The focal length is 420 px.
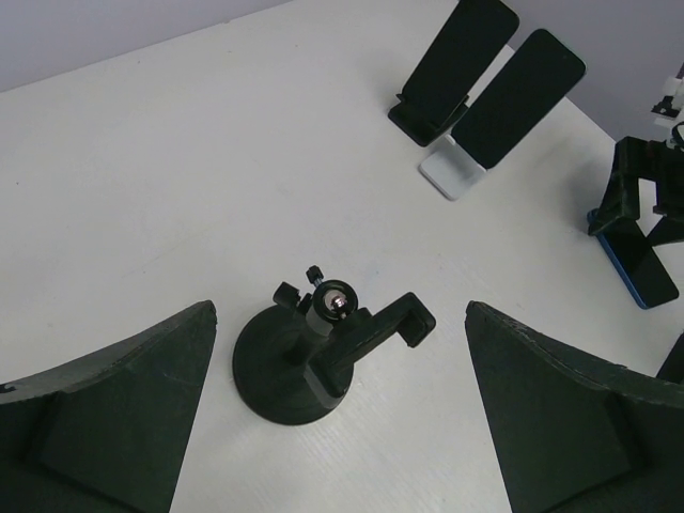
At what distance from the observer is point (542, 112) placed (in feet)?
1.482

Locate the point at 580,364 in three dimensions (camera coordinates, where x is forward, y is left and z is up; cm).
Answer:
(8.8, -5.0, -2.2)

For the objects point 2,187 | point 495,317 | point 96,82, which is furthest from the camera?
point 96,82

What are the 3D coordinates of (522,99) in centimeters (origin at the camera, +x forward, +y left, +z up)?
(45.8, -19.5, 18.0)

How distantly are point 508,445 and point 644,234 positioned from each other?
614mm

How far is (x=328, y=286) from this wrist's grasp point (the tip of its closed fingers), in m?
0.095

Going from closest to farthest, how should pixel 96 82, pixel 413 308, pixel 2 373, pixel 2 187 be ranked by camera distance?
pixel 413 308 → pixel 2 373 → pixel 2 187 → pixel 96 82

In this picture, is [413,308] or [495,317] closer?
[495,317]

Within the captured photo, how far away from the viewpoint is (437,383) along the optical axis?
0.421 metres

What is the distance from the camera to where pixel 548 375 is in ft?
0.295

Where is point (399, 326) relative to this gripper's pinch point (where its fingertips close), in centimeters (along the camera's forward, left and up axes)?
(9.0, -3.3, -1.9)

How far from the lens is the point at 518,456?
0.106 metres

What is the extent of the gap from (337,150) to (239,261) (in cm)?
19.1

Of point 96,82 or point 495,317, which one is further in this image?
point 96,82

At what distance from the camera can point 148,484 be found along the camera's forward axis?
10.1 cm

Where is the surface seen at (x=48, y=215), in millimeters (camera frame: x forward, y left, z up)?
(398, 284, 46)

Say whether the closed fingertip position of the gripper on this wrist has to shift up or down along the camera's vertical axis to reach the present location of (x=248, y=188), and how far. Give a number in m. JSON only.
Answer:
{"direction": "up", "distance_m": 0.099}

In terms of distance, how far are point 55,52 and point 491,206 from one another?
53.2 centimetres

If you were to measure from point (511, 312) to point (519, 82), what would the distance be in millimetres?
254

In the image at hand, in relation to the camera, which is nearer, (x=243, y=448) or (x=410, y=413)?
(x=243, y=448)

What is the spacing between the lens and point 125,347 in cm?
10.0

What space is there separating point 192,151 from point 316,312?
1.037 feet

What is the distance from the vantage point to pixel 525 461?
0.102 meters

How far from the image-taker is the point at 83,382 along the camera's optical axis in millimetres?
79

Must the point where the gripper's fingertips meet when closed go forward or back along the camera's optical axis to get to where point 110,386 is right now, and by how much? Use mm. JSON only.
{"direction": "back", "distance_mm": 65}

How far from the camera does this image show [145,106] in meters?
0.477

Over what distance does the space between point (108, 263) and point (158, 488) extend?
1.119 ft
